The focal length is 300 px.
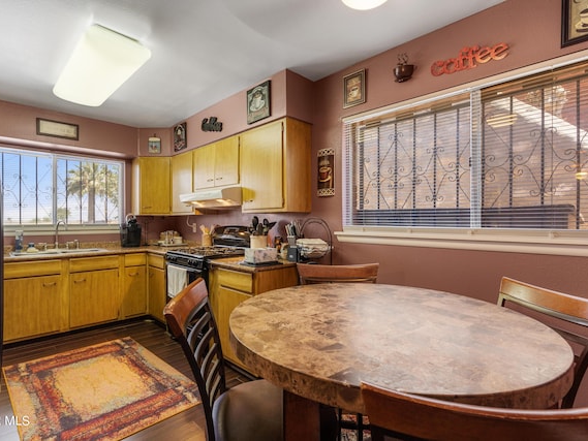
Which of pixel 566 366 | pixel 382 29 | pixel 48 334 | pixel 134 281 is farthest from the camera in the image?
pixel 134 281

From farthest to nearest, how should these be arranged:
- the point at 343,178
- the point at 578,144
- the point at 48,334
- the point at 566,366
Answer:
1. the point at 48,334
2. the point at 343,178
3. the point at 578,144
4. the point at 566,366

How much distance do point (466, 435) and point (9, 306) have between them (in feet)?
12.9

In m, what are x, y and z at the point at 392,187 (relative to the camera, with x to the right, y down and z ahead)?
(0.76, -0.26, 2.36)

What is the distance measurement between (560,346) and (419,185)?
4.86ft

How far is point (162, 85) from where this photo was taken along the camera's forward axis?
2889mm

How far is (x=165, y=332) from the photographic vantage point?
133 inches

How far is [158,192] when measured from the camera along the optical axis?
4.21m

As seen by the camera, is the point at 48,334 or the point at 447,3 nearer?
the point at 447,3

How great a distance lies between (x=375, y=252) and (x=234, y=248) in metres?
1.71

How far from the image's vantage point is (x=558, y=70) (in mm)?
1669

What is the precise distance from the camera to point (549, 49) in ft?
5.48

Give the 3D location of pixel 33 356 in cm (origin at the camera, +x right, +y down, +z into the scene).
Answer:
(-241, 126, 274)

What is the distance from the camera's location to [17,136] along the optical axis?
3266 millimetres

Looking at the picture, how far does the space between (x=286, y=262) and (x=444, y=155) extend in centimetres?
145

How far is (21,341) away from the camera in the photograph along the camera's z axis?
2.98 m

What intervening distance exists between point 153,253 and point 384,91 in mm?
3110

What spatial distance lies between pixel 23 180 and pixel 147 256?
66.1 inches

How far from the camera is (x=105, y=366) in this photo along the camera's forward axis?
253 centimetres

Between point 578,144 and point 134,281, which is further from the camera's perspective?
point 134,281

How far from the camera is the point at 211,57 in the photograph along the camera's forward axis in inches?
94.8

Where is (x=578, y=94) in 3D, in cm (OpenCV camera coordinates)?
(150, -67, 162)

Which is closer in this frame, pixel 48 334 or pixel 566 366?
pixel 566 366
